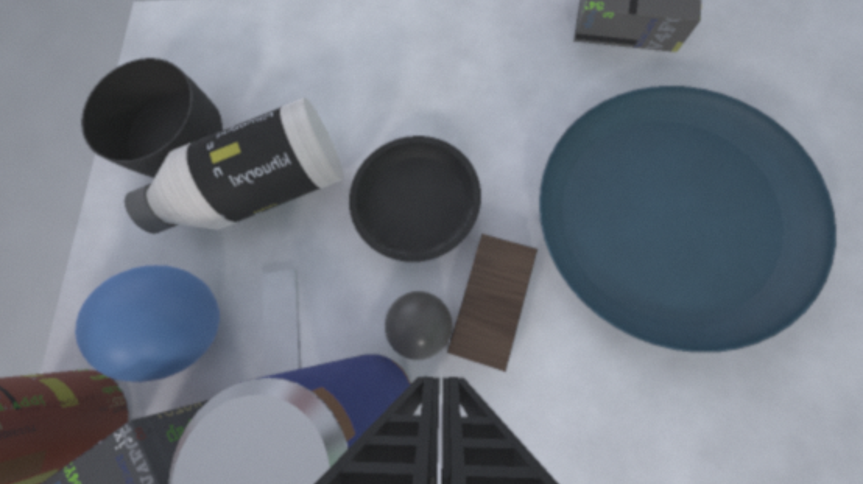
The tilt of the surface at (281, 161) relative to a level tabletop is 38 deg.
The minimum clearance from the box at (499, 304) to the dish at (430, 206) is 0.7 centimetres.
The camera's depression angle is 76 deg.
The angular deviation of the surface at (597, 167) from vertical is 90 deg.
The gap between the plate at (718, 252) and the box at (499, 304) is 0.5 centimetres.
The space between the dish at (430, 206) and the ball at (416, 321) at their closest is 1.9 centimetres.
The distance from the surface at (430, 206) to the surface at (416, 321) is 8.5 centimetres.
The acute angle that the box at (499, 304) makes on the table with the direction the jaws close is 74 deg.
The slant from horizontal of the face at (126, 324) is 23 deg.
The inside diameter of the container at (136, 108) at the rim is 7.6 centimetres.
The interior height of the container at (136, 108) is 3.3 centimetres.
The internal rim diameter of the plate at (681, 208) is 16.4 centimetres.
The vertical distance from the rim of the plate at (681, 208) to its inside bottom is 1.4 centimetres.
